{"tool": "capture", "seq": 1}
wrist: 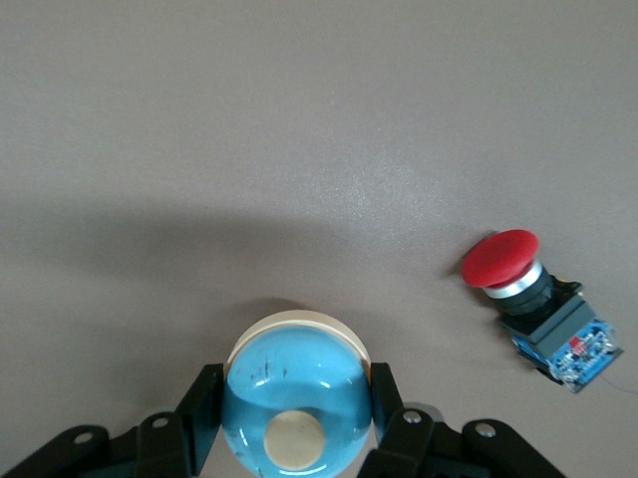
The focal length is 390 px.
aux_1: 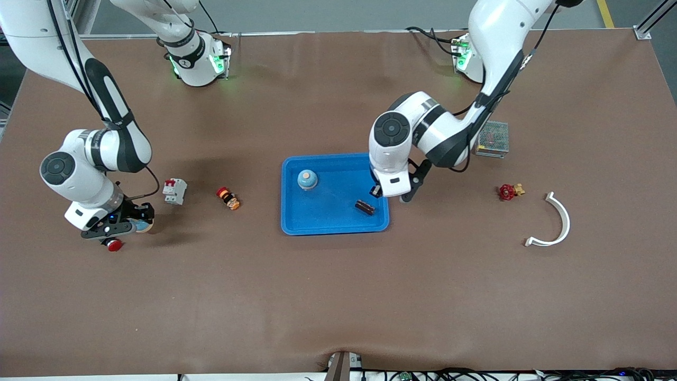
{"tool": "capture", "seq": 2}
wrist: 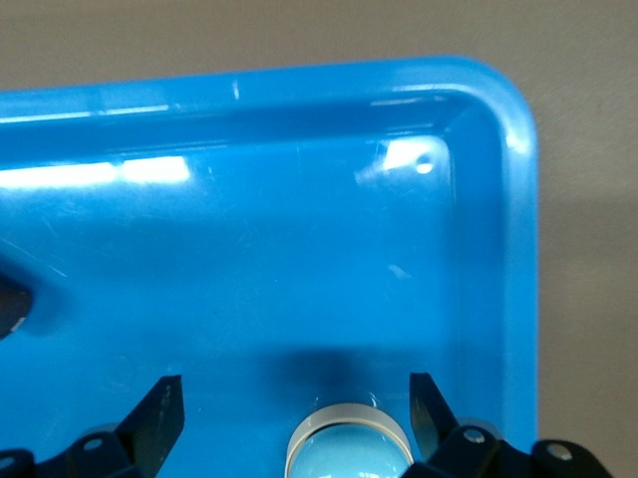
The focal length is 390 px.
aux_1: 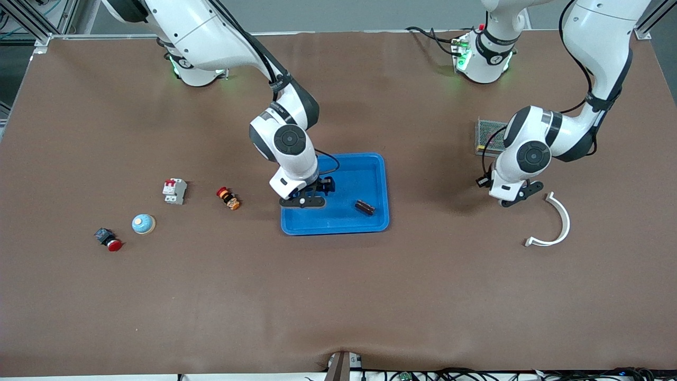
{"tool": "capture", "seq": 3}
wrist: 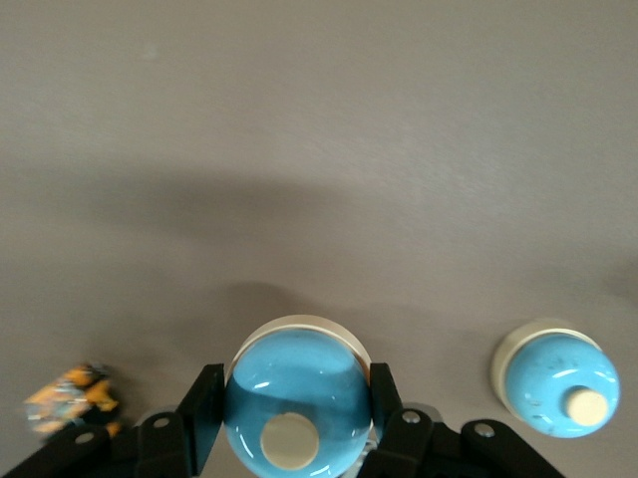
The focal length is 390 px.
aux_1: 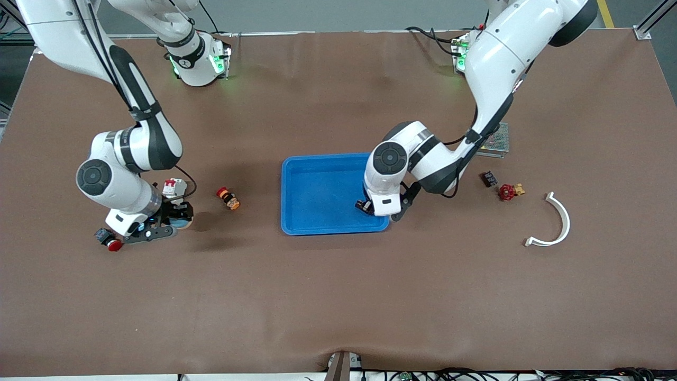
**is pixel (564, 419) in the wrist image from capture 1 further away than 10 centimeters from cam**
yep

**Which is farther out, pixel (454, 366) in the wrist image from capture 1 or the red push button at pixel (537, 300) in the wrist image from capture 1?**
pixel (454, 366) in the wrist image from capture 1

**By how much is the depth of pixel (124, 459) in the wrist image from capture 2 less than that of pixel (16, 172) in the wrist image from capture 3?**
13 centimeters

